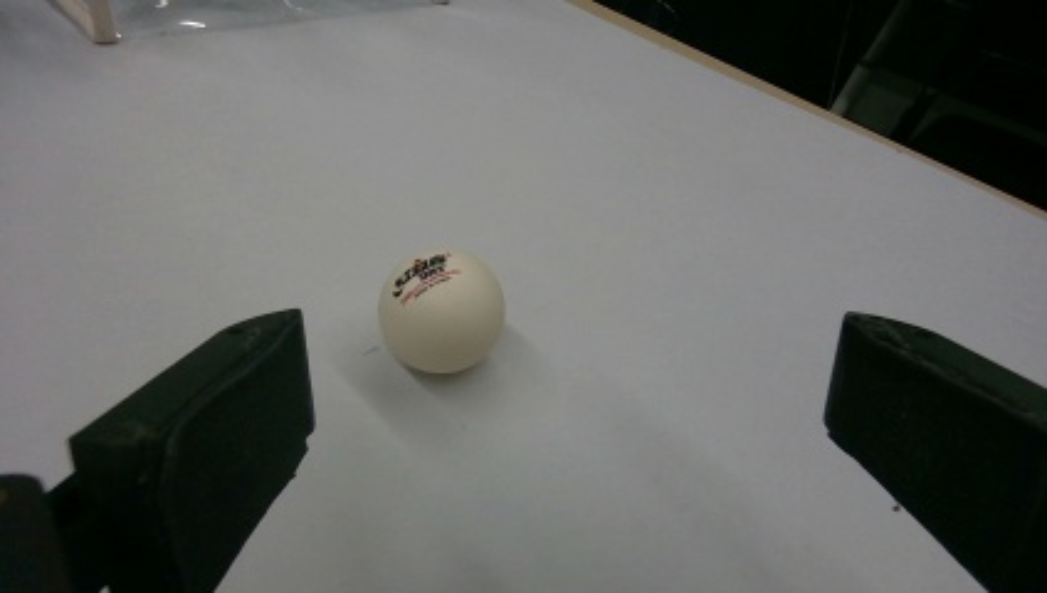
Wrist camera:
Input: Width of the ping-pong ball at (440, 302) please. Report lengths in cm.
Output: ~3.6 cm
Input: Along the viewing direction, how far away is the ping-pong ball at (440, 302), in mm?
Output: ~152 mm
